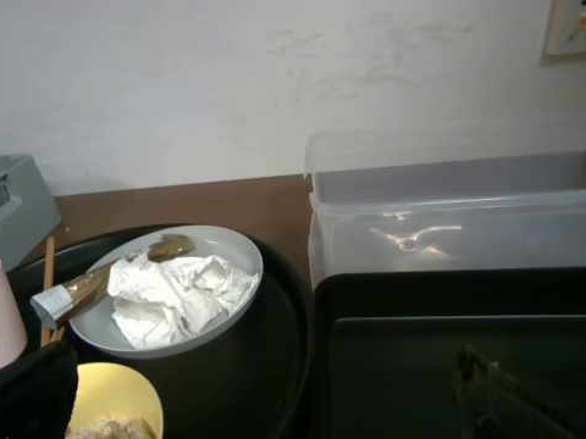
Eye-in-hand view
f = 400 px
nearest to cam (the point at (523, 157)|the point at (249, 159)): The point at (523, 157).
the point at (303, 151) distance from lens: 60.7cm.
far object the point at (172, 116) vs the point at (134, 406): The point at (172, 116).
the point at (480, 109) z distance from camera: 57.9cm.
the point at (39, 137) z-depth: 59.1cm.
